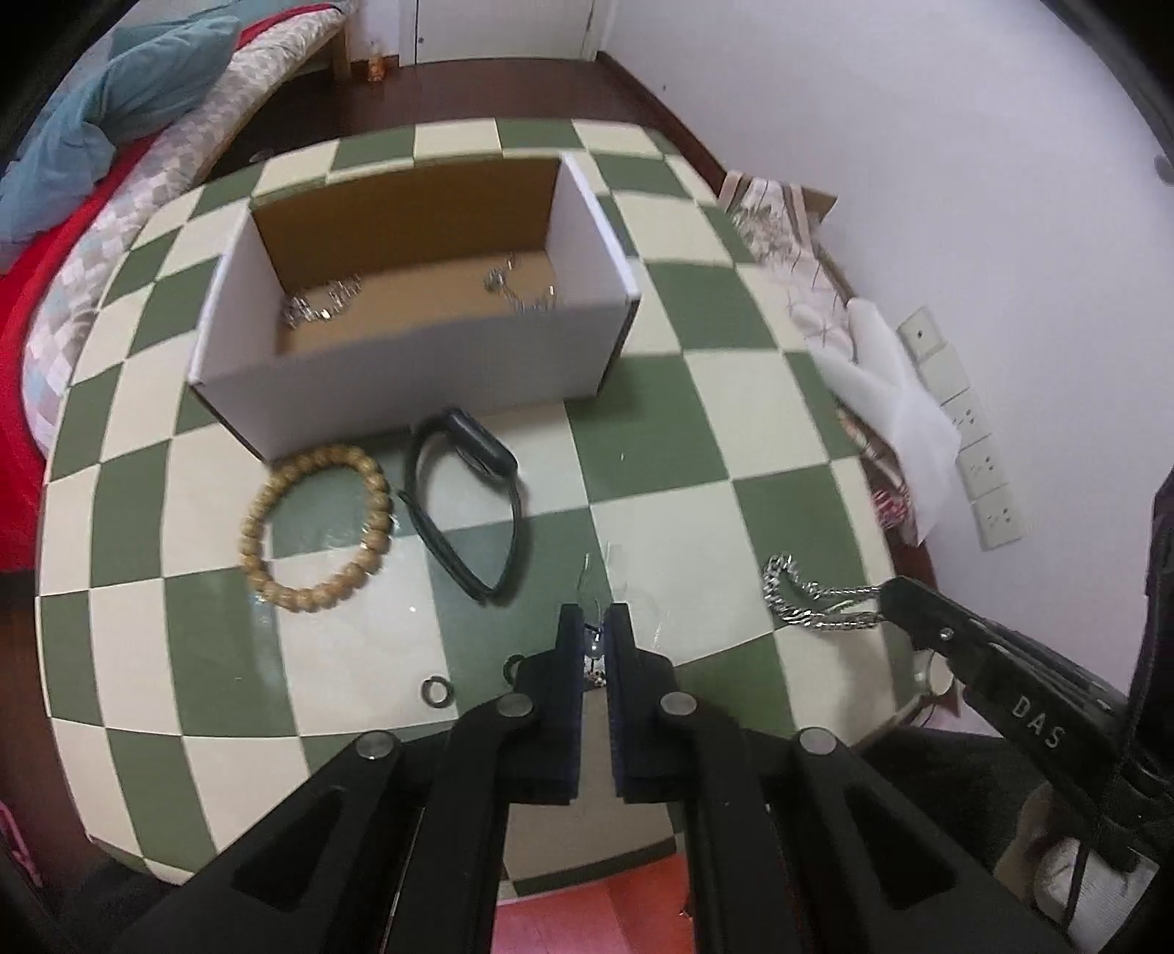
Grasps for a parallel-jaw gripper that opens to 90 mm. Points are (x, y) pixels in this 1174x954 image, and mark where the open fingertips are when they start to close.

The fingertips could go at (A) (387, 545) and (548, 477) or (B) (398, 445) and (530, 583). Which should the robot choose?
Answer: A

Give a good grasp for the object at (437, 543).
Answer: [[402, 559], [526, 456]]

